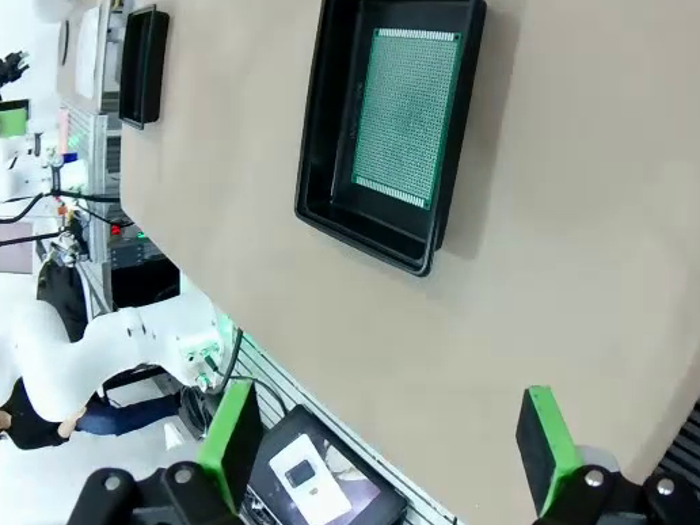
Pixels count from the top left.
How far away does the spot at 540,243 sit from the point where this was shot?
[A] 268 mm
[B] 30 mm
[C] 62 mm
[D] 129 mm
A

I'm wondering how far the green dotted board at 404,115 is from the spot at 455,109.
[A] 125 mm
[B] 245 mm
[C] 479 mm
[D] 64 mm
D

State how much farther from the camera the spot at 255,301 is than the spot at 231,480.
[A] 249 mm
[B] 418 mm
B

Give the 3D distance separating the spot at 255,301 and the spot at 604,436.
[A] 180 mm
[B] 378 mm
B

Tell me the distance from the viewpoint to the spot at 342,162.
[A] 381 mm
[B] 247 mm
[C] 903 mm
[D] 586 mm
A

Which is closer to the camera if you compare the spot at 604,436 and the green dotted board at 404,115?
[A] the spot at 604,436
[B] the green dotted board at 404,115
A

